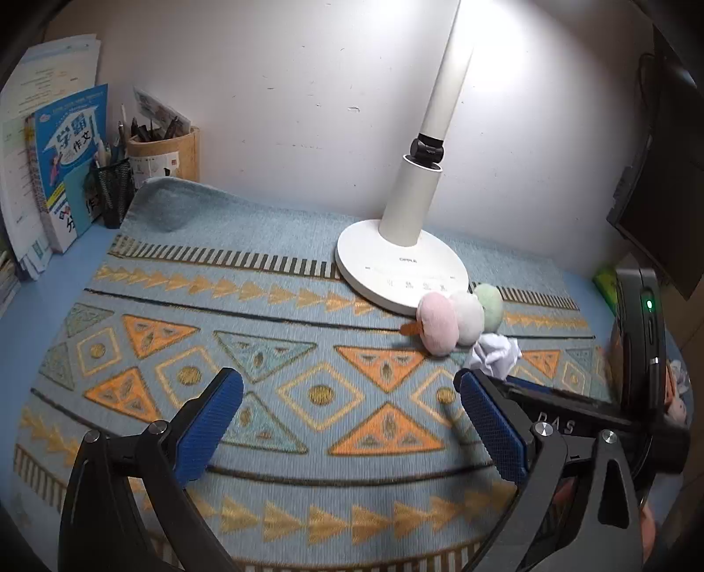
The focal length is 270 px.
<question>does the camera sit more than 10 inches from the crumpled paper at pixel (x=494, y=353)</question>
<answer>no</answer>
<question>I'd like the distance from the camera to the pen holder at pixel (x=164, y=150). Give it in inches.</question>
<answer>Close to 8.2 inches.</answer>
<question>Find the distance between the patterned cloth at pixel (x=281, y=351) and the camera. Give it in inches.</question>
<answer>About 7.9 inches from the camera.</answer>
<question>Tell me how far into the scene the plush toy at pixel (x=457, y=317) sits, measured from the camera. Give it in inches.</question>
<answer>Looks like 8.8 inches.</answer>
